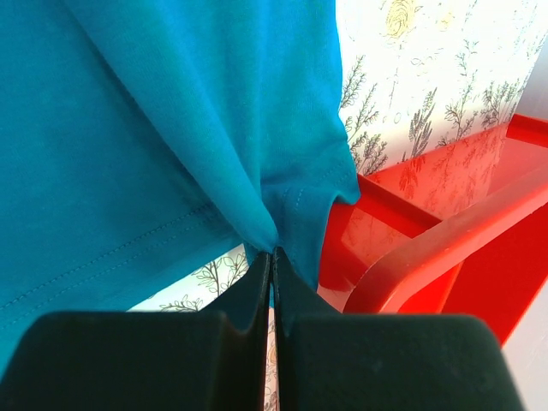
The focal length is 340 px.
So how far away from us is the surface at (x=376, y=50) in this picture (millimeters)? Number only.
159

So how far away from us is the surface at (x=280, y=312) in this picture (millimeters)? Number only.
79

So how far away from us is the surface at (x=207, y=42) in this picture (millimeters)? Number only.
110

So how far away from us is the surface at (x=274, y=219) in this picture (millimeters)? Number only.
150

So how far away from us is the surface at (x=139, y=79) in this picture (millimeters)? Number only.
98

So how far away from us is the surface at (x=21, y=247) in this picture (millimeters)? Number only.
108

